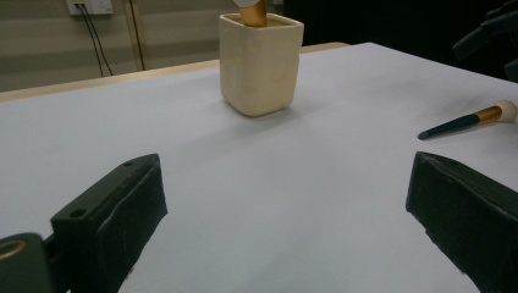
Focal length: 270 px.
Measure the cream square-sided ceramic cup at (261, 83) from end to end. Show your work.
Physical size ≈ 10.0 cm
Edge pixels: (261, 28), (261, 114)
Size in pixels = 114 − 28 = 86 px
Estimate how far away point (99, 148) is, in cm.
27.0
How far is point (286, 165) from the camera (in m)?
0.27
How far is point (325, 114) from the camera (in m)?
0.36
